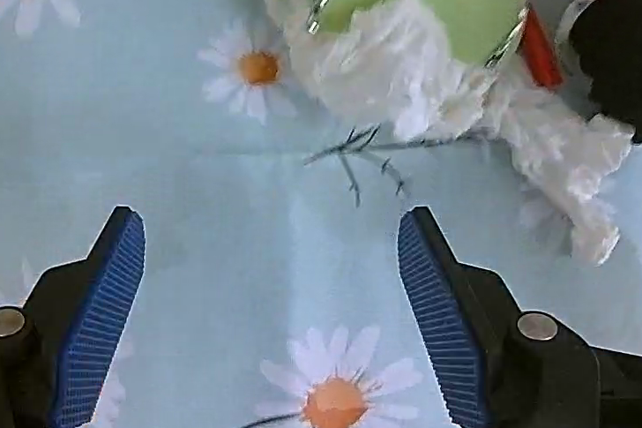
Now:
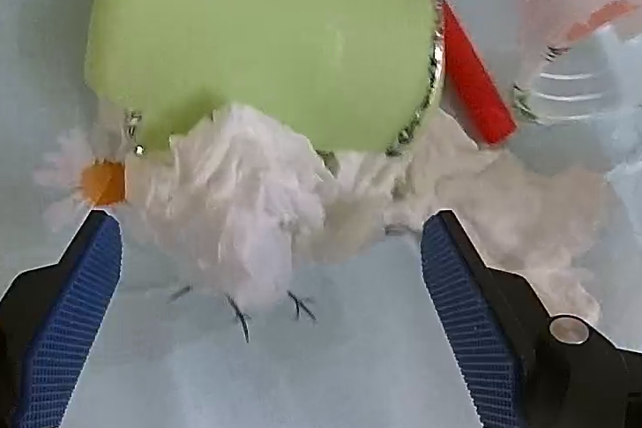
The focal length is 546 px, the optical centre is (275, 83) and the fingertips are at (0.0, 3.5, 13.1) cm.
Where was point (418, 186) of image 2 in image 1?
[498, 100]
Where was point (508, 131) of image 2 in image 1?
[558, 82]
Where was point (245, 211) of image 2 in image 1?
[415, 58]
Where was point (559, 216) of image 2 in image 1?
[594, 149]
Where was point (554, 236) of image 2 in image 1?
[589, 162]
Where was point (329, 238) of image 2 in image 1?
[441, 120]
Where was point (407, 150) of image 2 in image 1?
[496, 69]
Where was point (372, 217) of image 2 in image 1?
[468, 113]
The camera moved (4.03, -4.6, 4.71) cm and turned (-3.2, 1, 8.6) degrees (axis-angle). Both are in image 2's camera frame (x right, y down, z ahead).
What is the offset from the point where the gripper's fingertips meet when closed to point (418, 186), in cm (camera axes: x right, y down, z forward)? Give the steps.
In image 1: (498, 100)
Lens distortion: significant, but it mostly cancels in the depth
With the camera's turn undone = (498, 100) rotated by (3.2, -1, -8.6) degrees = (485, 37)
Parallax in y = 37 - 186 = -149 px
Pixels from centre = 37 - 83 = -46 px
Depth = (focal length * move down - pixels from centre * move ahead) / parallax = (546 * (-4.6) - (-46) * 4.71) / (-149) = (-2511.6 - (-216.66)) / (-149) = -2294.94 / (-149) = 15.4 cm
Right of the camera ~ 4.2 cm
Down from the camera ~ 3.0 cm
Offset = (right, down, depth) - fingertips = (4.2, 3.0, 15.4) - (0.0, 3.5, 13.1) = (4.2, -0.5, 2.3) cm
Would the fingertips close on that exact spot? no
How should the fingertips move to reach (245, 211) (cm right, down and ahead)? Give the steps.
In image 1: (415, 58)
Lens distortion: small
With the camera's turn undone = (415, 58) rotated by (3.2, -1, -8.6) degrees = (398, 8)
Parallax in y = 8 - 211 = -203 px
Pixels from centre = 8 - 83 = -75 px
Depth = (focal length * move down - pixels from centre * move ahead) / parallax = (546 * (-4.6) - (-75) * 4.71) / (-203) = (-2511.6 - (-353.25)) / (-203) = -2158.35 / (-203) = 10.6 cm
Right of the camera = (x - centre x) * depth / focal length = (245 - 275) * 10.6 / 546 = -0.6 cm
Down from the camera = (y - centre y) * depth / focal length = (211 - 83) * 10.6 / 546 = 2.5 cm
Offset = (right, down, depth) - fingertips = (-0.6, 2.5, 10.6) - (0.0, 3.5, 13.1) = (-0.6, -1.0, -2.5) cm
Would the fingertips close on that exact spot? maybe
